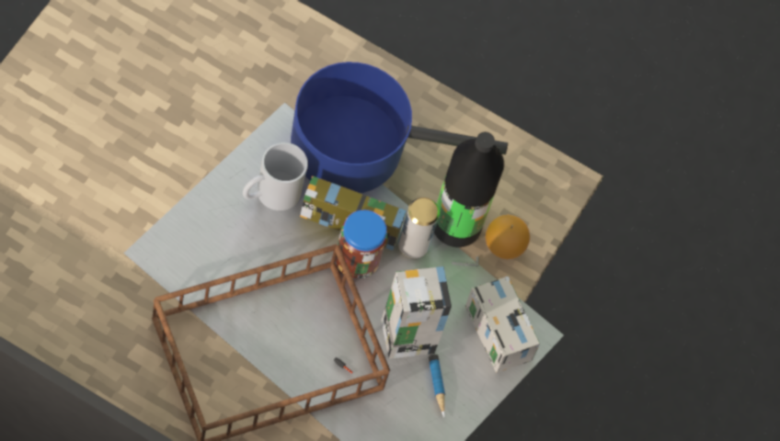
Q: Let me know the depth of the mug at <280, 177>.
(A) 2.55 m
(B) 4.55 m
A: B
Q: Report the depth difference of the point at <705, 416> with respect to the marker at <438, 381>.
(A) 5.97 m
(B) 1.75 m
(C) 0.95 m
(D) 3.23 m
A: C
Q: I'm wondering how far the marker at <438, 381> is from the can at <418, 227>.
(A) 0.93 m
(B) 0.26 m
(C) 0.49 m
(D) 1.77 m
A: B
Q: In terms of distance from the camera, does the can at <418, 227> exceed the point at <502, 18>?
(A) No
(B) Yes
A: A
Q: Is the box at <502, 324> nearer than 8.2 m to the camera or not?
(A) No
(B) Yes
A: B
Q: i need the depth for the point at <214, 80>
(A) 2.24 m
(B) 9.54 m
(C) 4.62 m
A: C
